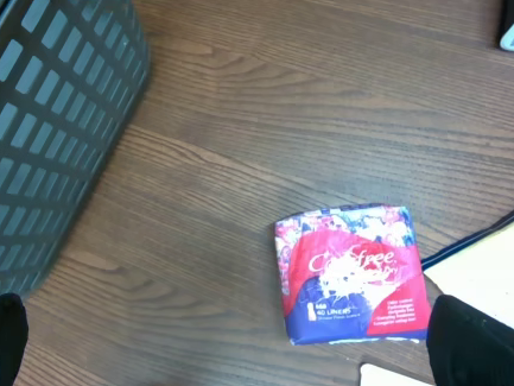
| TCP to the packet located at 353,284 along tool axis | 7.9 in |
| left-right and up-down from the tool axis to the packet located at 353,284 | 4.7 in to the right / 6.5 in down |
